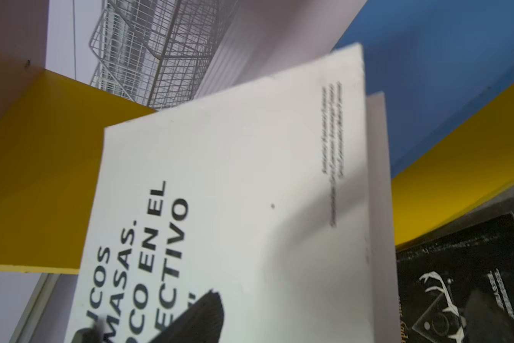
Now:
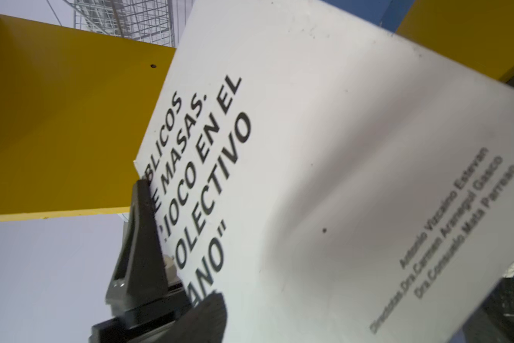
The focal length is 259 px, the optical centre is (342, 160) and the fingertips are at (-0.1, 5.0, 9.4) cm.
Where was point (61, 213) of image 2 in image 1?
[44, 270]
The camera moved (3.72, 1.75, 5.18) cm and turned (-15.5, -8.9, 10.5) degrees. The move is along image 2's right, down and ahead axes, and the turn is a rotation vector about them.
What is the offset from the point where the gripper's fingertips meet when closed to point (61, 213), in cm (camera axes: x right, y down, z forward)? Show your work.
Match in image 1: (44, 270)
Lens distortion: small
Without the rotation = (44, 270) rotated by (15.5, 8.9, -10.5) degrees = (156, 223)
Shift in x = 156 - 61 = 95 px
Pixels from centre = 156 - 342 = -186 px
Depth = (focal length * move right - pixels from centre * move ahead) / shift = (259 * 3.72 - (-186) * 5.18) / 95 = (963.48 - (-963.48)) / 95 = 1926.96 / 95 = 20.3 cm
Right of the camera ≈ -22.2 cm
Down from the camera ≈ 3.9 cm
From the fingertips = (right, down, depth) - fingertips = (-22.2, 3.9, 20.3) - (-0.1, 5.0, 9.4) = (-22.1, -1.1, 10.9) cm
Would closing now pinch that exact spot? no
